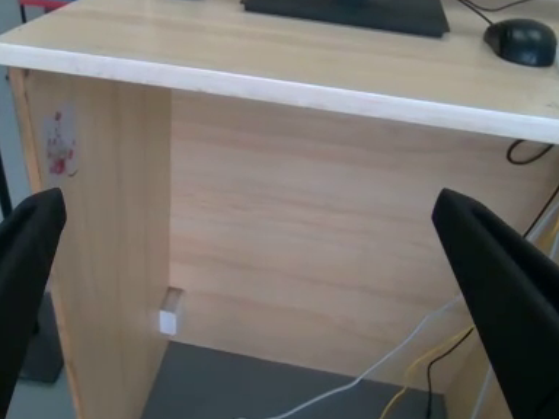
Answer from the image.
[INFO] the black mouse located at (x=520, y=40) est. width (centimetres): 6.7
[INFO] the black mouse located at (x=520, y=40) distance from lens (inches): 17.4
